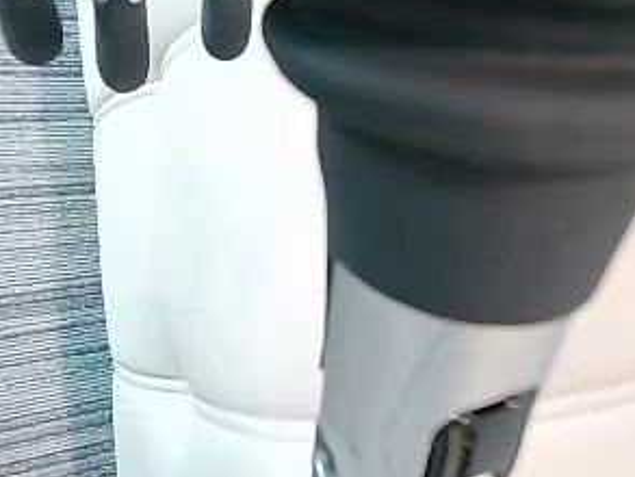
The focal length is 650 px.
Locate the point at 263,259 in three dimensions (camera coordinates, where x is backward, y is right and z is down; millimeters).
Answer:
(-295, -25, 9)

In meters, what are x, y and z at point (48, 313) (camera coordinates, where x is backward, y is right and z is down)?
(-0.549, -0.236, 0.065)

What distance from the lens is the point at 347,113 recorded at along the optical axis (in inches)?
2.40

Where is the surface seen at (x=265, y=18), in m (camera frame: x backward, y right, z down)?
(-0.064, -0.005, -0.022)

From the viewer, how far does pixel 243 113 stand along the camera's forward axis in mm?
301

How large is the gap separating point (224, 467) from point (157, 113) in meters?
0.215

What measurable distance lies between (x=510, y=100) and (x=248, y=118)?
251 mm

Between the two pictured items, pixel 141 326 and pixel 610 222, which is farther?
pixel 141 326

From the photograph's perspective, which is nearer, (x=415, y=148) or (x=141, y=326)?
(x=415, y=148)

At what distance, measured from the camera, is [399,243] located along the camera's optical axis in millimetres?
64

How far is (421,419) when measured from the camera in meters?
0.073

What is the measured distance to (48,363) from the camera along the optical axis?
54.6cm

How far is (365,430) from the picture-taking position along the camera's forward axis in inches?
3.05

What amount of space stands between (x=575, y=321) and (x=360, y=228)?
22.5 cm

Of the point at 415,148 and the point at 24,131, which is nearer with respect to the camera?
the point at 415,148

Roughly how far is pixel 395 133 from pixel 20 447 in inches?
22.30

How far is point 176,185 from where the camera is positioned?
367 mm

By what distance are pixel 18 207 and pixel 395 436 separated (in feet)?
1.772

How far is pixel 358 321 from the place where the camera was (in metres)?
0.072

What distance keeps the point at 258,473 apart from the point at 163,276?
14.2cm

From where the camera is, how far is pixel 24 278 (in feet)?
1.772
